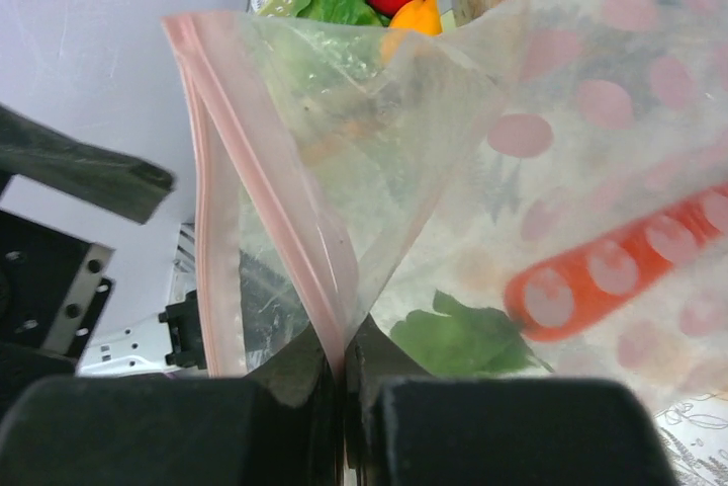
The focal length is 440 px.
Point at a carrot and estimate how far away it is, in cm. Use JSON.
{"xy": [563, 294], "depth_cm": 30.5}
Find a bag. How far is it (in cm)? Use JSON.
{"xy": [513, 162], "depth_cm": 31.0}
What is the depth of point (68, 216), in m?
0.658
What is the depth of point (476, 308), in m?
0.330
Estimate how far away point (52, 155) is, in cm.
13.0
